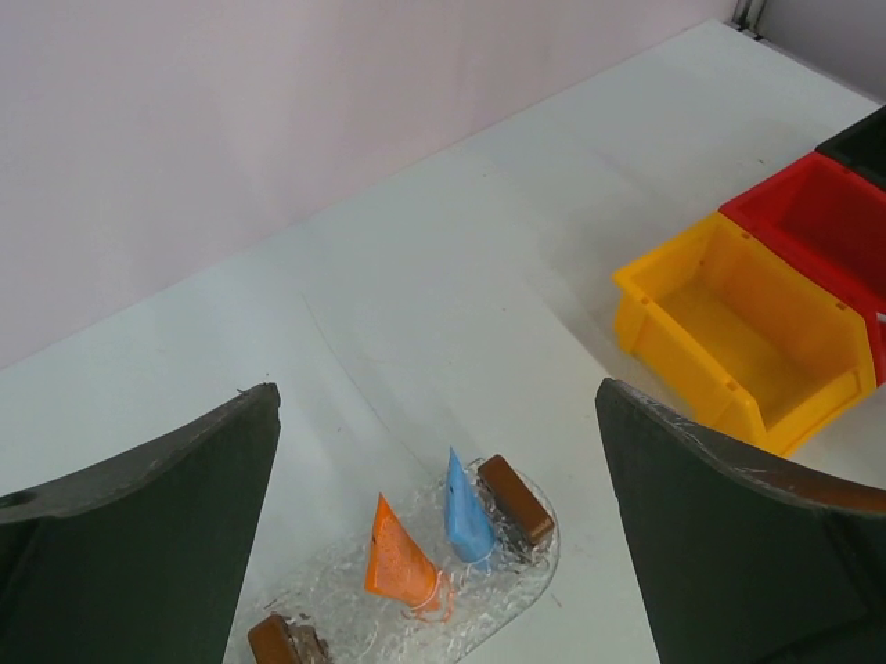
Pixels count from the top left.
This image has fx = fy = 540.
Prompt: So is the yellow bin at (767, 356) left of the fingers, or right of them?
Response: right

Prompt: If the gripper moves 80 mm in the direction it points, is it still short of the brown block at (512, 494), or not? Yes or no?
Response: no

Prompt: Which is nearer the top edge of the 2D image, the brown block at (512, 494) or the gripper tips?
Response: the gripper tips

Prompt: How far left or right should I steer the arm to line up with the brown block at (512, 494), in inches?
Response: right 1.7 in

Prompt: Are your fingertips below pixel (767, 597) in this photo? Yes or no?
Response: no

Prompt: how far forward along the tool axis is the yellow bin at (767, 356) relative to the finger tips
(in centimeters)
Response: 19.9 cm

